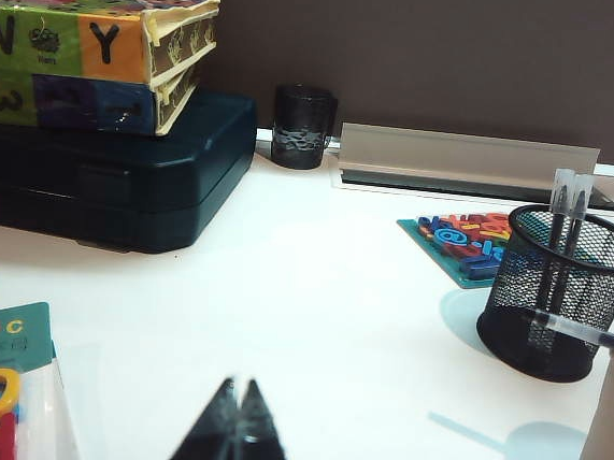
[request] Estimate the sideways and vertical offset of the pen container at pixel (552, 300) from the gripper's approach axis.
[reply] 0.184 meters right; 0.136 meters down
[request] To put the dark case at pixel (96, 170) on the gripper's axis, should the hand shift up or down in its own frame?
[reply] down
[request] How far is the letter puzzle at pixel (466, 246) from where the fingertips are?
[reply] roughly 0.434 meters
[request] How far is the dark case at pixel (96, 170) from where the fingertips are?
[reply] roughly 0.353 meters
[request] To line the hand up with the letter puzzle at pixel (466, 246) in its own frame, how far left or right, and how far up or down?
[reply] 0.184 meters right; 0.194 meters down
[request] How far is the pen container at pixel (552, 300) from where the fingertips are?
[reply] roughly 0.299 meters
